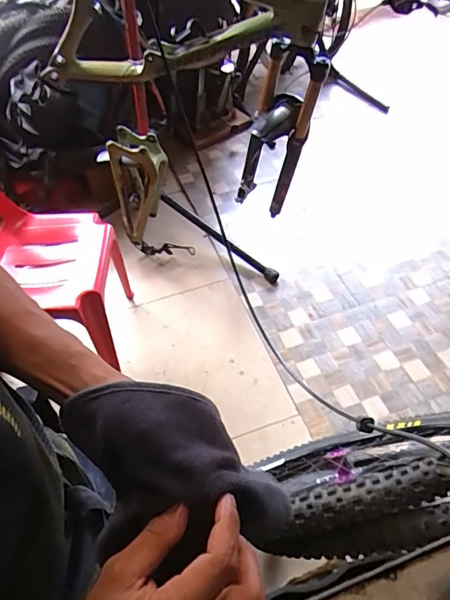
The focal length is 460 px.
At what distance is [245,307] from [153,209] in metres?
0.57

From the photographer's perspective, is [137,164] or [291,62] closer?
[137,164]

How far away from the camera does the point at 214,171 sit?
2.18m

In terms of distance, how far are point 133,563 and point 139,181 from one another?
163.2 centimetres

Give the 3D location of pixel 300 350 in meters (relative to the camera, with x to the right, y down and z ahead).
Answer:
(0.260, 0.174, 1.627)

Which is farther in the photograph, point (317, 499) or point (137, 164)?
point (137, 164)

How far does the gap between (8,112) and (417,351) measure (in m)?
1.75

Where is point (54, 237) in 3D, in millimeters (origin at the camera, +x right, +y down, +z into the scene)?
(-529, -194, 1392)

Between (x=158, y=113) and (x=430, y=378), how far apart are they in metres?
1.47

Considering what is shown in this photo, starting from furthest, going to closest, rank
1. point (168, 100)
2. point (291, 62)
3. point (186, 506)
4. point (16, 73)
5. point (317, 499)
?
point (291, 62) > point (168, 100) > point (16, 73) > point (317, 499) > point (186, 506)

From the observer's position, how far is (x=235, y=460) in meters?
0.36

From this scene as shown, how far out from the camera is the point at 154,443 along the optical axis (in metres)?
0.34

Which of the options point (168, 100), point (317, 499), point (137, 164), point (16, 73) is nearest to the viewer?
point (317, 499)

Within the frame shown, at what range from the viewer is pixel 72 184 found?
1.85 m

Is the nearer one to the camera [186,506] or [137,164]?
[186,506]

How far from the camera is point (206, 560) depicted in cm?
28.8

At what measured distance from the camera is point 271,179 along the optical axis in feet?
7.13

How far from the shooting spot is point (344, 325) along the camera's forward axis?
1688mm

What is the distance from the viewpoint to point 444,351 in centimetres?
161.6

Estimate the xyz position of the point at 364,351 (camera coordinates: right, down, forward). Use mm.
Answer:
(479, 175, 1628)

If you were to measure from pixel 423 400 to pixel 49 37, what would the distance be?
1821 millimetres

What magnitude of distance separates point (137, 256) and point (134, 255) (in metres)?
0.01

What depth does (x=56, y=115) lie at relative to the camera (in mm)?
1705
